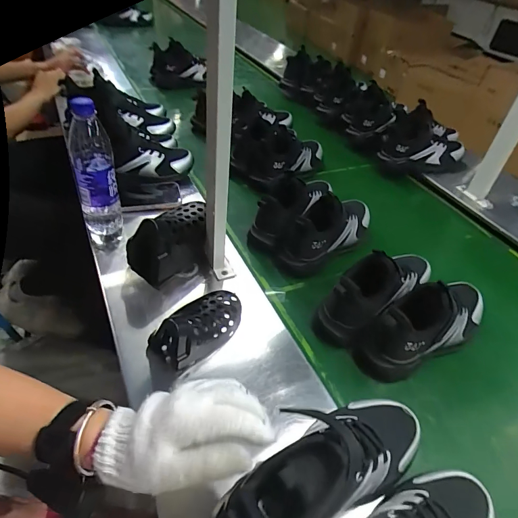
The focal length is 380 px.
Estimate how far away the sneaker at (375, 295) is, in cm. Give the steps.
Edge pixels: (320, 338), (418, 255)
Physical span across the view: about 21.0 cm
Span in pixels = sqrt((418 - 320)^2 + (338 - 255)^2) = 128 px
Depth = focal length * physical span / span in pixels = 380 * 21.0 / 128 = 62.3 cm
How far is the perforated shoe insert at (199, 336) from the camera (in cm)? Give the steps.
Edge pixels: (155, 358), (239, 299)
Physical span across the view: about 14.5 cm
Span in pixels = sqrt((239 - 155)^2 + (358 - 299)^2) = 103 px
Depth = focal length * physical span / span in pixels = 380 * 14.5 / 103 = 53.5 cm
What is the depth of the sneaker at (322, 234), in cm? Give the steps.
Edge pixels: (284, 273), (360, 200)
Physical span across the view: about 20.2 cm
Span in pixels = sqrt((360 - 284)^2 + (273 - 200)^2) = 105 px
Depth = focal length * physical span / span in pixels = 380 * 20.2 / 105 = 73.1 cm
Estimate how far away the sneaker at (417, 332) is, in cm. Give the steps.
Edge pixels: (356, 364), (479, 290)
Physical span across the view: about 21.3 cm
Span in pixels = sqrt((479 - 356)^2 + (364 - 290)^2) = 144 px
Depth = focal length * physical span / span in pixels = 380 * 21.3 / 144 = 56.2 cm
